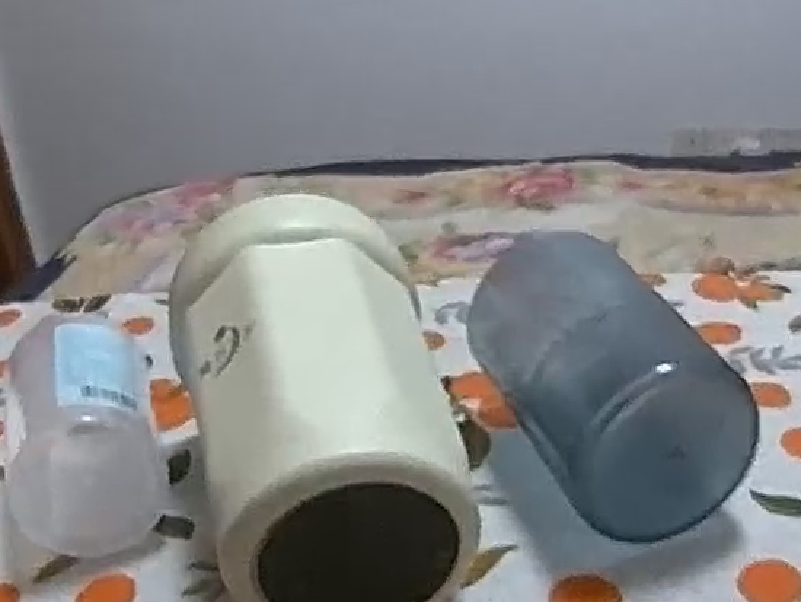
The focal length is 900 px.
Suppose two grippers wait at opposite side edges of the image. Which one, right or left, has the longer reach to the blue tumbler located at (640,419)?

left

Were the photo reflected across its horizontal midline, where would the blue tumbler located at (640,419) end up, left or right?

right

